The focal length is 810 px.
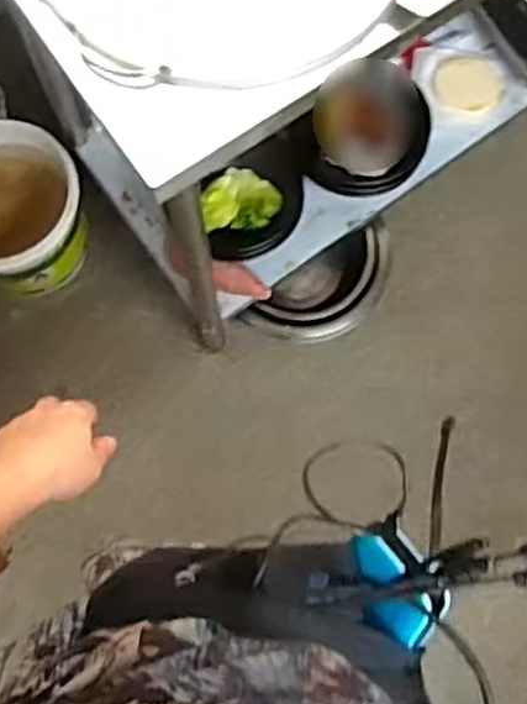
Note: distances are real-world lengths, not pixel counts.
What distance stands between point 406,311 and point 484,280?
0.15 metres

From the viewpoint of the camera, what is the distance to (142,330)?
1.44 m

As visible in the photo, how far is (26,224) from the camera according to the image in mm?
1431

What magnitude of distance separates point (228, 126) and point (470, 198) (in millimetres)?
825

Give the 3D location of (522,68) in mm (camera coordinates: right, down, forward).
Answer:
(450, -494, 1387)

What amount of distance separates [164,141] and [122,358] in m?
0.78

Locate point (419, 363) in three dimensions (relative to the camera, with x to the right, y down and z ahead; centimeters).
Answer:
(27.4, 1.7, 146.4)

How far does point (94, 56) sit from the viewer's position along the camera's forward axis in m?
0.73

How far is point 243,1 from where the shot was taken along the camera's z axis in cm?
73.4

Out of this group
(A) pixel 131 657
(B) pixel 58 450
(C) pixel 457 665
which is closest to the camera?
(A) pixel 131 657

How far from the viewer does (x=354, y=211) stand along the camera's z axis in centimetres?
133.1

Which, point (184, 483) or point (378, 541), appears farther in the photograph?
point (184, 483)

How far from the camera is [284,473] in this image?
4.761 feet

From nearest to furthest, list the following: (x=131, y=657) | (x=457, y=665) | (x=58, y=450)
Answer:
(x=131, y=657), (x=58, y=450), (x=457, y=665)

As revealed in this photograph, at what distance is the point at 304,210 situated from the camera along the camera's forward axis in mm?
1285

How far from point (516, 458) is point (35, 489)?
3.600 ft

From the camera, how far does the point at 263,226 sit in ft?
4.19

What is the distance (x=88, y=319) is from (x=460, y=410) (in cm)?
68.4

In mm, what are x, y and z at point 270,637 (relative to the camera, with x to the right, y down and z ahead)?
(4, 165, 497)

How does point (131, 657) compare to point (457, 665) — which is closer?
point (131, 657)

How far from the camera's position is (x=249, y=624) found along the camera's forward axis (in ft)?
1.61

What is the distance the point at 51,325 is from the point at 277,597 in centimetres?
104.7
